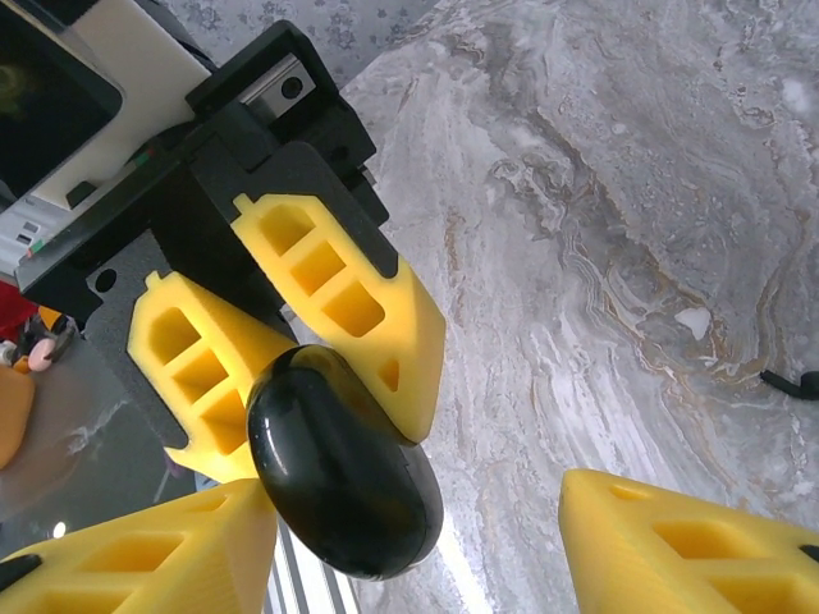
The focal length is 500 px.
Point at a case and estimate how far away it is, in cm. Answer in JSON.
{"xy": [339, 467], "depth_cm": 8.5}
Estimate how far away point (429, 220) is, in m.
0.468
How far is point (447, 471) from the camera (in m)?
0.352
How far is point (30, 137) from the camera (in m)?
0.090
